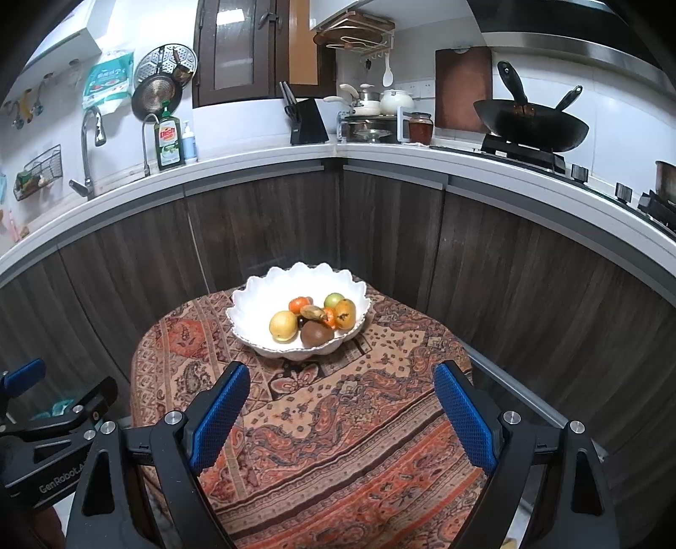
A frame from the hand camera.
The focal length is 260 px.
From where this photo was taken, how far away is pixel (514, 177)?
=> 0.311 m
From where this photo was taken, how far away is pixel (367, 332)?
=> 0.514 m
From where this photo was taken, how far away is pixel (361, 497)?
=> 0.254 m
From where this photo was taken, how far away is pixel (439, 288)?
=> 0.558 m
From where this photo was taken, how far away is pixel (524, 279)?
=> 0.372 m
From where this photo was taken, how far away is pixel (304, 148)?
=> 0.626 m
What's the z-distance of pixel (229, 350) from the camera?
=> 0.476 m
